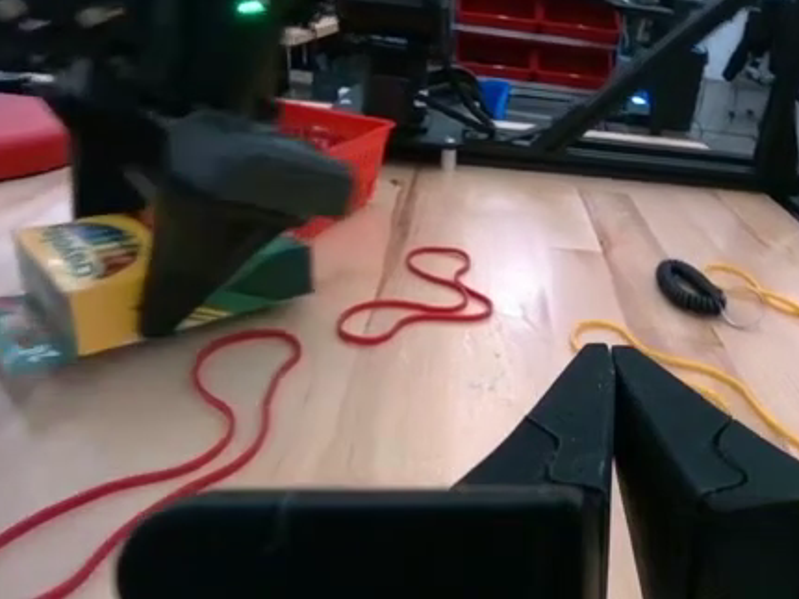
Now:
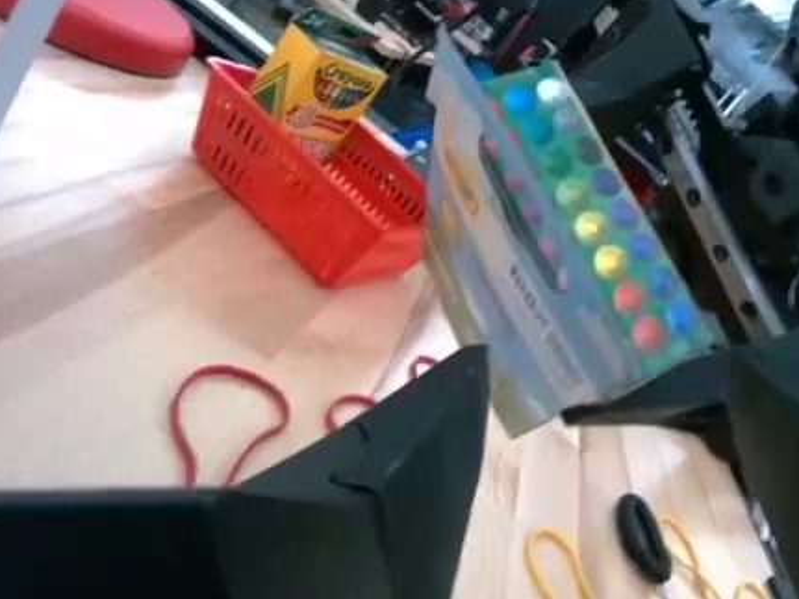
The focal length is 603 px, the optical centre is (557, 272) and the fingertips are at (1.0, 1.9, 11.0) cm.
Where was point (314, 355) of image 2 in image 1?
[309, 294]
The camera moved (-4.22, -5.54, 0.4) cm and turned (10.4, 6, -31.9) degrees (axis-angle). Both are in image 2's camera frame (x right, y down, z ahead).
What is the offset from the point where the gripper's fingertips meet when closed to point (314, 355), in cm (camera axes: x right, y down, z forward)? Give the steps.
Match in image 1: (309, 294)
Lens distortion: small
Corrected for the turn = (309, 294) rotated by (-10.4, -6, 31.9) degrees = (231, 243)
Shift in y = 243 - 355 = -112 px
Pixels from centre = 243 - 272 = -29 px
Depth = (focal length × move down - pixels from centre × move ahead) / shift = (603 × (-5.54) - (-29) × 0.4) / (-112) = (-3340.62 - (-11.6)) / (-112) = -3329.02 / (-112) = 29.7 cm
Right of the camera = (x - centre x) × depth / focal length = (314 - 557) × 29.7 / 603 = -12.0 cm
Down from the camera = (y - centre y) × depth / focal length = (355 - 272) × 29.7 / 603 = 4.1 cm
Offset = (right, down, depth) - fingertips = (-12.0, 4.1, 29.7) - (1.0, 1.9, 11.0) = (-13.0, 2.2, 18.7) cm
Between the fingers? no
